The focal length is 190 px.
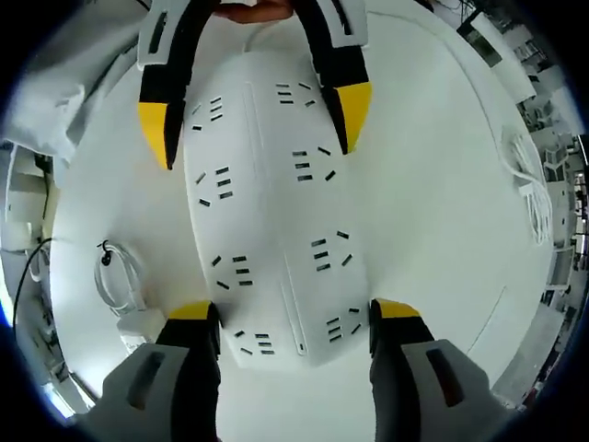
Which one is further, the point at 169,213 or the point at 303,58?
the point at 169,213

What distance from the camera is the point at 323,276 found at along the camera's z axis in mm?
91

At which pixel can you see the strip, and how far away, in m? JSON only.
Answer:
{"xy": [271, 212], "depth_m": 0.088}

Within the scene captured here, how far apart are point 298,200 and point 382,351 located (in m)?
0.079

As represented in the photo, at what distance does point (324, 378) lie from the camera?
4.84 inches

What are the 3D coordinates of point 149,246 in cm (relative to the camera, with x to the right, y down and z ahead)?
(-10.9, 2.0, 11.6)

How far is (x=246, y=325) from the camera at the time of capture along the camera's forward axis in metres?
0.091

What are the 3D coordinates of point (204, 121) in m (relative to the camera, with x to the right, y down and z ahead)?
(-0.050, -0.055, 0.090)

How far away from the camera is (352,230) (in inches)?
3.87

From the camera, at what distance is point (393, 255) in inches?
4.93

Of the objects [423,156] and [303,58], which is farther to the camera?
[423,156]

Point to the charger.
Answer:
(138, 327)

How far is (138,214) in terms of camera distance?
0.115 metres

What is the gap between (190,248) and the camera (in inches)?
4.63

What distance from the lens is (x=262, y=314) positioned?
0.089 m

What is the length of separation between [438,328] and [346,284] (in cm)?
14.0

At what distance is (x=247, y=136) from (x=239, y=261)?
2.38 inches

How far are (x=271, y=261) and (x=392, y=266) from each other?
0.298ft
